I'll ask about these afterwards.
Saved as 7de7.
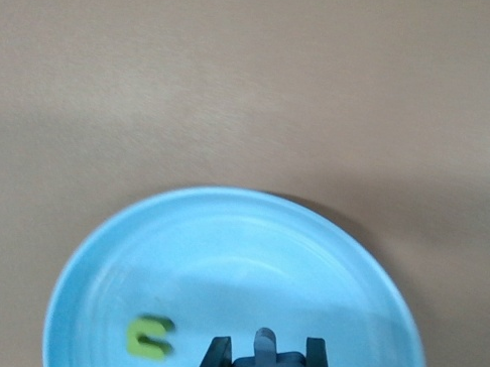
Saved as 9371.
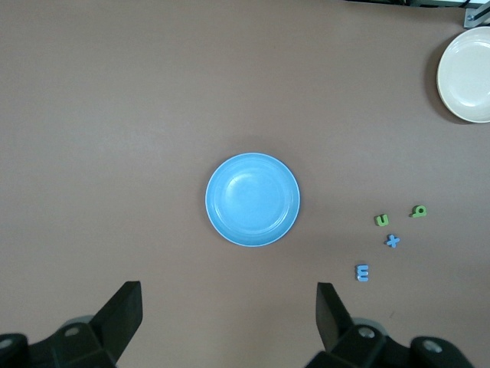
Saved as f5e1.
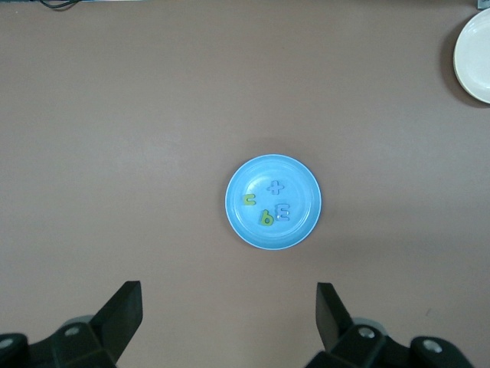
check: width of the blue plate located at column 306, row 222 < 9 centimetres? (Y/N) N
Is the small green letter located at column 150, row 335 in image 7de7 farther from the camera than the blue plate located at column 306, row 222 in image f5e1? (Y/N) N
